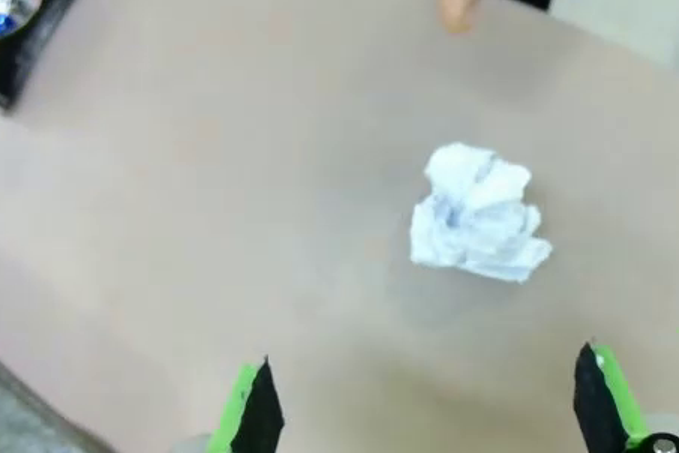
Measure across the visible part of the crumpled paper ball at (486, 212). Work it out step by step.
Physical size ≈ 4.6 cm
Opposite edges: (422, 200), (539, 223)
Size in the image = √((539 − 422)² + (223 − 200)²) = 119 px
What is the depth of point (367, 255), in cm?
23.2
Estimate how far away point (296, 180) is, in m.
0.238
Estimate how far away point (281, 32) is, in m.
0.245
